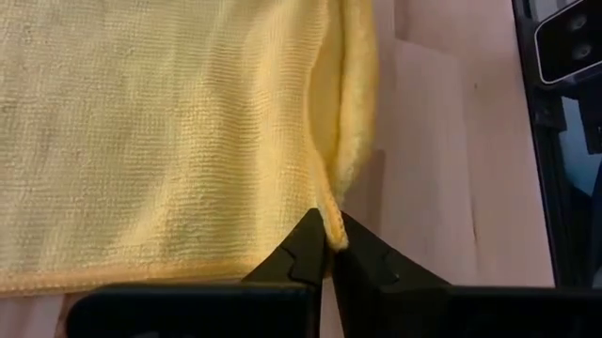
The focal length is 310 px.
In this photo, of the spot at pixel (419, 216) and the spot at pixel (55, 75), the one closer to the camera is the spot at pixel (55, 75).
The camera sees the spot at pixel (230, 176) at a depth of 11.8 cm.
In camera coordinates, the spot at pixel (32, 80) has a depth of 11.2 cm.
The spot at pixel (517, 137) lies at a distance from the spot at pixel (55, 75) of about 23.7 cm.
